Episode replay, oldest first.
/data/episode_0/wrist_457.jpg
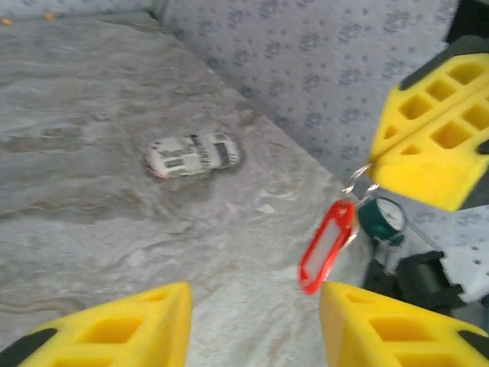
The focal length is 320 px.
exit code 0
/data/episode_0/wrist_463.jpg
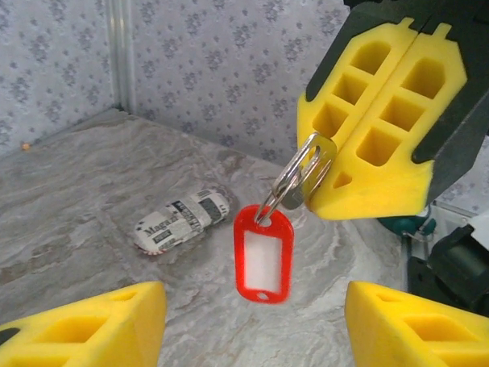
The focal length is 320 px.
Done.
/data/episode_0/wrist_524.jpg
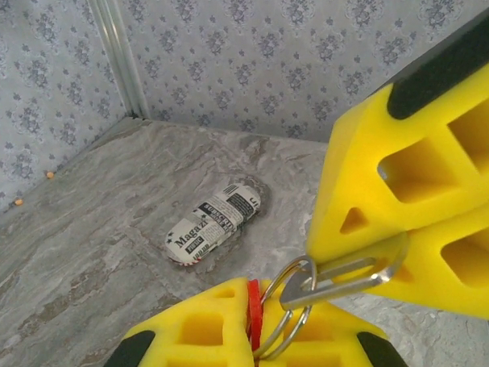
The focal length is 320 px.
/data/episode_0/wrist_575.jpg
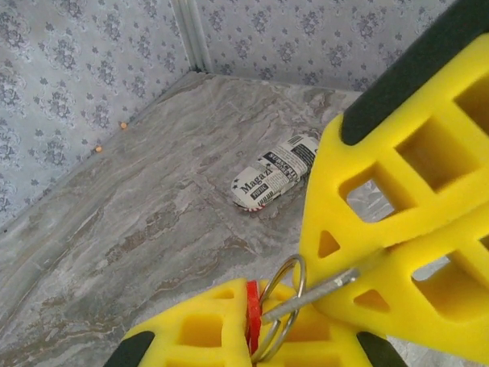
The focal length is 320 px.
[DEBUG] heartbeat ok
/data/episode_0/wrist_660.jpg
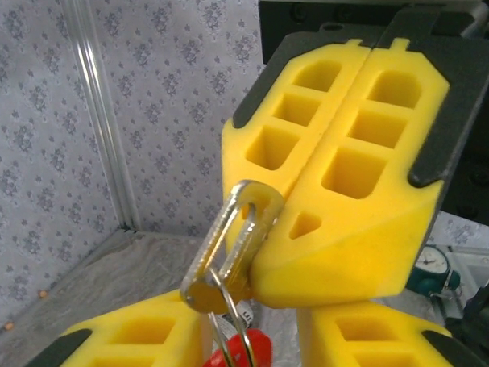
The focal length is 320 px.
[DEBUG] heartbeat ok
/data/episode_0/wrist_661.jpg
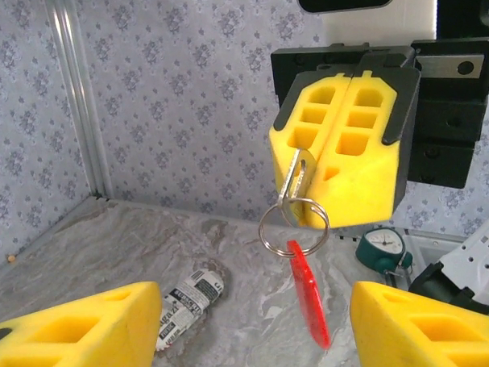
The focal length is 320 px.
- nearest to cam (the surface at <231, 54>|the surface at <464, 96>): the surface at <464, 96>
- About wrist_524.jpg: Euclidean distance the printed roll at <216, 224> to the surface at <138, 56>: 20.2 inches
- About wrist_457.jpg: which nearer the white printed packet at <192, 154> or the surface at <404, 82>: the surface at <404, 82>
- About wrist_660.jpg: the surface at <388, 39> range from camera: 3.0 inches
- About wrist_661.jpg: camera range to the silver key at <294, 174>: 4.2 inches
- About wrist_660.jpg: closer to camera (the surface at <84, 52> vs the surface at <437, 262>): the surface at <437, 262>
